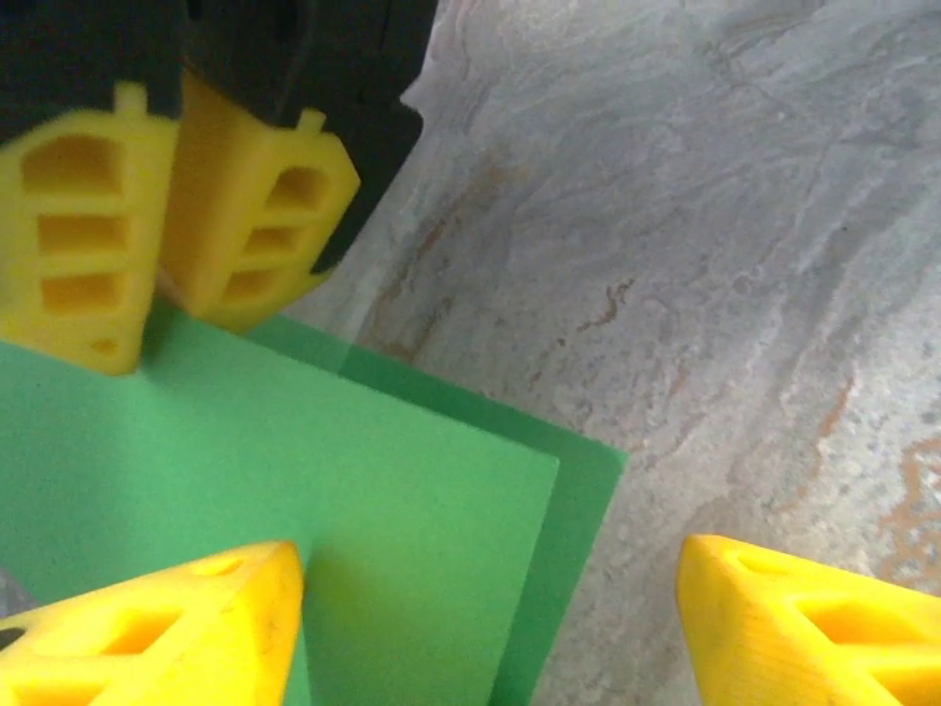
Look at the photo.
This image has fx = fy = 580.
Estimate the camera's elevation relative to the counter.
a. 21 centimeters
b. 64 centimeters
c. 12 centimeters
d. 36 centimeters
c.
